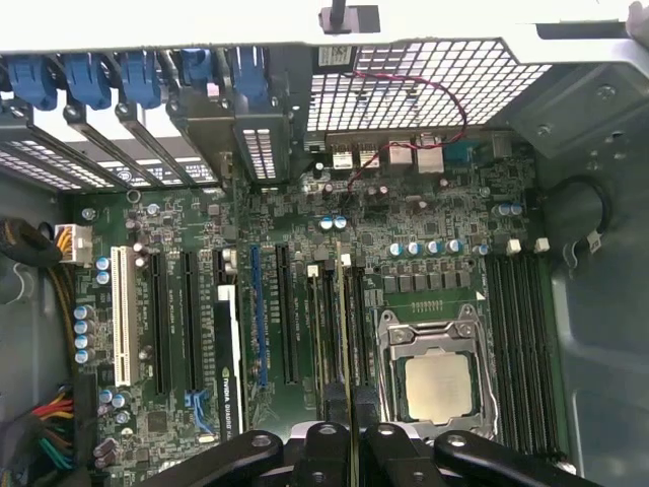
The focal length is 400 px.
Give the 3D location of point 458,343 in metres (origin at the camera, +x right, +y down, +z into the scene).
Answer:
(0.091, 0.063, 0.267)

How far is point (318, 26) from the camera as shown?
0.128 metres

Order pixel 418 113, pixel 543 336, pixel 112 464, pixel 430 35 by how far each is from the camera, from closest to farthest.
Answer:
pixel 430 35 < pixel 418 113 < pixel 112 464 < pixel 543 336

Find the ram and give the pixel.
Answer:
(342, 305)

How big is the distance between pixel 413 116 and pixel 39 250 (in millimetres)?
218

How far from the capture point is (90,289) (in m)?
0.258

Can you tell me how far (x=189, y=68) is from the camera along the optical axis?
15.4 cm

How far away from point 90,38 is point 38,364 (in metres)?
0.191

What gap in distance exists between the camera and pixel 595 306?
24.8 cm

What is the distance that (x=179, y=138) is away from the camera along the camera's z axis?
189 millimetres

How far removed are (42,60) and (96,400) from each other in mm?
196

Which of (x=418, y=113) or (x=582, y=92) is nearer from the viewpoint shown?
(x=582, y=92)

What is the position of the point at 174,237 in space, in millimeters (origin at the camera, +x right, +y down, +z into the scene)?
(-98, -8, 266)

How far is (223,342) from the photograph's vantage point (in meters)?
0.195

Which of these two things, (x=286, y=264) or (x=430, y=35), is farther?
(x=286, y=264)

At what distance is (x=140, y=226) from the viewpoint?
0.869 feet

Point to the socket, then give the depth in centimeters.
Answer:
[436,380], 26.2 centimeters

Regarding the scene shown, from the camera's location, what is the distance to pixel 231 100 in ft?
0.537

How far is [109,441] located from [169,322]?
82mm
